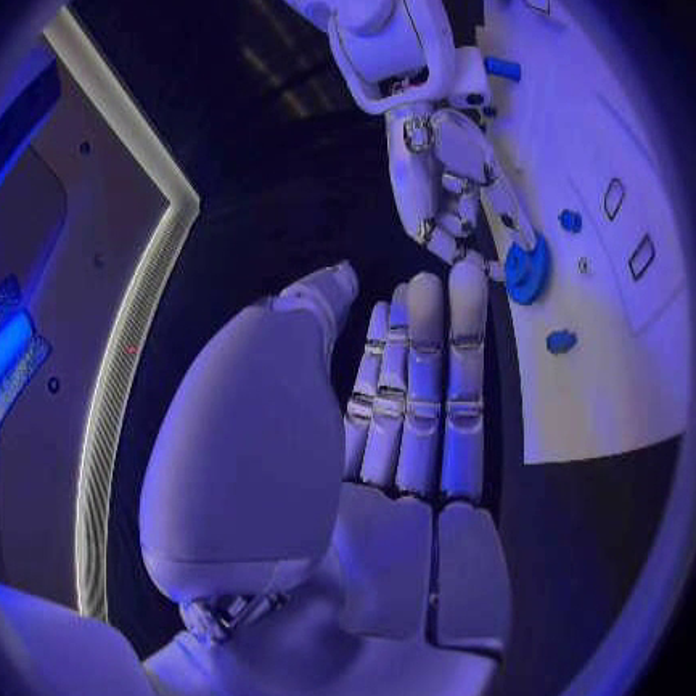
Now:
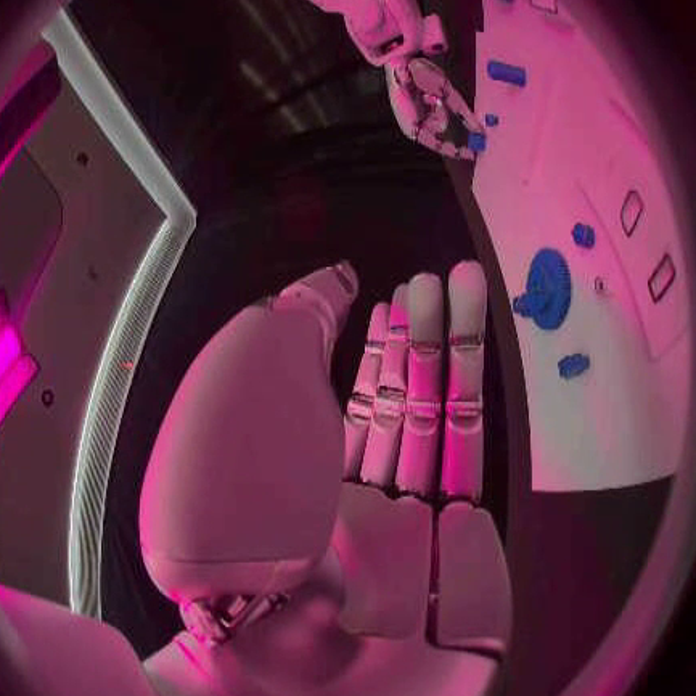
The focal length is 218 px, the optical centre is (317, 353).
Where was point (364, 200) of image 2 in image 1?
[367, 186]
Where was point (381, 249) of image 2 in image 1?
[384, 236]
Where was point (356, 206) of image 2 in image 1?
[359, 193]
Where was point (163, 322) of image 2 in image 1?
[167, 306]
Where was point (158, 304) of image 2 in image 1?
[162, 289]
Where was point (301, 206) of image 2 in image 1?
[304, 192]
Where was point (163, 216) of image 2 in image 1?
[165, 201]
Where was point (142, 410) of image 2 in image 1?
[147, 394]
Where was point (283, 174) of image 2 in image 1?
[287, 159]
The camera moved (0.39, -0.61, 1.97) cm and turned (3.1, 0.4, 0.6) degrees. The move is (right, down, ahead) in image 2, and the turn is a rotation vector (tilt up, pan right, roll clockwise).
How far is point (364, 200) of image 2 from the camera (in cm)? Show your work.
Same point in image 1: (367, 186)
Lens distortion: too large to triangulate
Estimated depth ~ 87.0 cm
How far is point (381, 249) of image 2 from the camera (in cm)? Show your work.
Same point in image 1: (384, 236)
Lens distortion: too large to triangulate
Estimated depth ~ 73.9 cm
